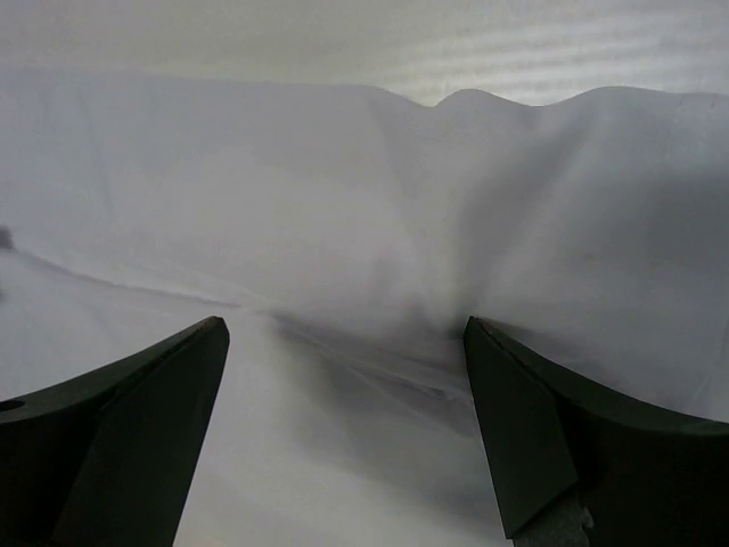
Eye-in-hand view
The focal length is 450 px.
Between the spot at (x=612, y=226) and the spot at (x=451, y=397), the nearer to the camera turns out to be the spot at (x=612, y=226).
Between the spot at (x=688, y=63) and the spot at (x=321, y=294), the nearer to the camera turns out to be the spot at (x=688, y=63).
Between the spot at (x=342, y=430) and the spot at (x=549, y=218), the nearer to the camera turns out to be the spot at (x=549, y=218).
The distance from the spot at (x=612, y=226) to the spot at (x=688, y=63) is 4 cm.
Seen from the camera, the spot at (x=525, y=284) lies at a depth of 14 cm.
